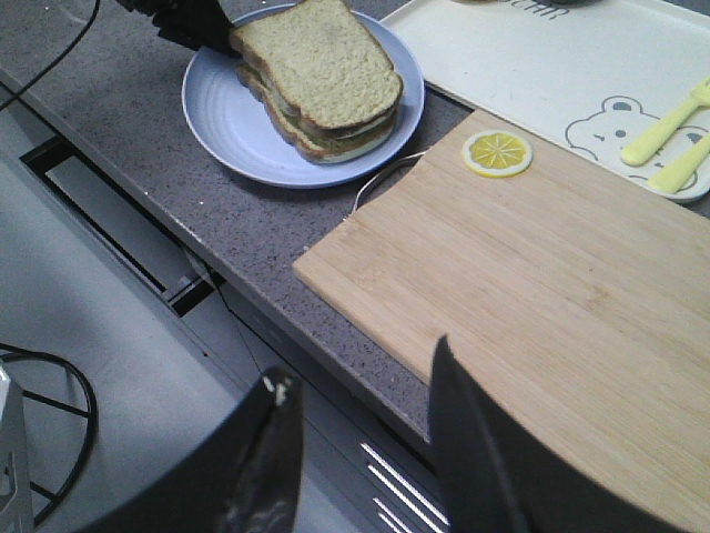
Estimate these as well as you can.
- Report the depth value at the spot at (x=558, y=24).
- roughly 23.6 inches
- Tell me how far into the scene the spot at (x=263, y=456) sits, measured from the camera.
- roughly 3.2 inches
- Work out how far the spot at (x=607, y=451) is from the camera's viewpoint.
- roughly 12.4 inches
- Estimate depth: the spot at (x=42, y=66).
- roughly 25.4 inches
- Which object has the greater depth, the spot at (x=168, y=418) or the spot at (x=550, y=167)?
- the spot at (x=168, y=418)
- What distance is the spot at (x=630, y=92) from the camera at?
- roughly 20.6 inches
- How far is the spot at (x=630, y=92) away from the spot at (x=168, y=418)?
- roughly 43.3 inches
